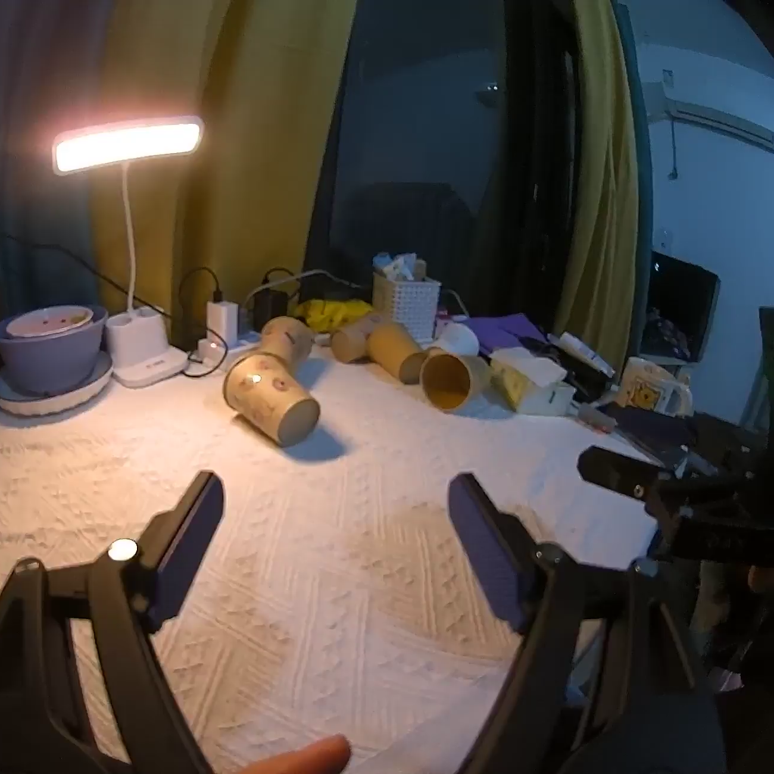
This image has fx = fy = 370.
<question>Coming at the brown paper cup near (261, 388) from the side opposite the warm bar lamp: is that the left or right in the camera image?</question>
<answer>right</answer>
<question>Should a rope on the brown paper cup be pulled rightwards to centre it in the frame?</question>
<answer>yes</answer>
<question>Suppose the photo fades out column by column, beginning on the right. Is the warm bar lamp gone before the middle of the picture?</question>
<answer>no</answer>
